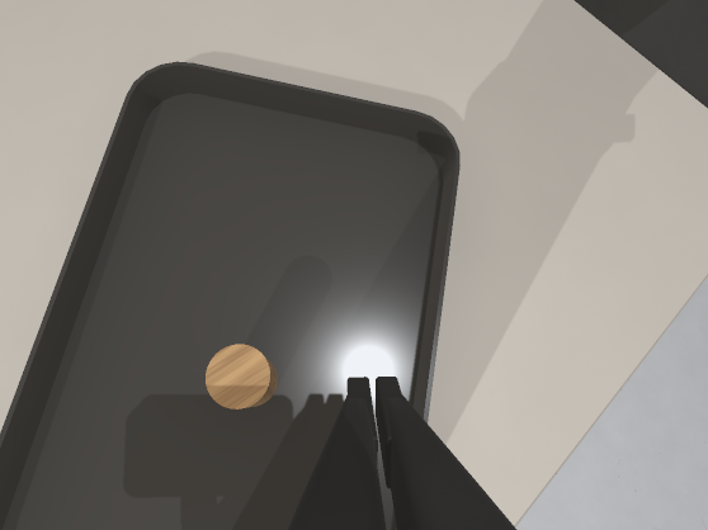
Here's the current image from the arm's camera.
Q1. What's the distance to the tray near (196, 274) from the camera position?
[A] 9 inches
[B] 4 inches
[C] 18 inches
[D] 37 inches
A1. [A] 9 inches

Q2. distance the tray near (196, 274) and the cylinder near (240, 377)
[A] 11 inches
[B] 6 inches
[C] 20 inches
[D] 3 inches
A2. [D] 3 inches

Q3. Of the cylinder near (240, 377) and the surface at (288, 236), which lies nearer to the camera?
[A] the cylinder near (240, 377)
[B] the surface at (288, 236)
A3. [A] the cylinder near (240, 377)

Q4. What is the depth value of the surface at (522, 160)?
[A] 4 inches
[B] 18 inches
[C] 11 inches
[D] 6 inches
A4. [C] 11 inches

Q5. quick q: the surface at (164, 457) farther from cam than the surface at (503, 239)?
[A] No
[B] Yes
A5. [A] No

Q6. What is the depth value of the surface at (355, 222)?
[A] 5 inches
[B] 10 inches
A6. [B] 10 inches

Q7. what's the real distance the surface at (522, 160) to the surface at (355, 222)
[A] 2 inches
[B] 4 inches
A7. [B] 4 inches

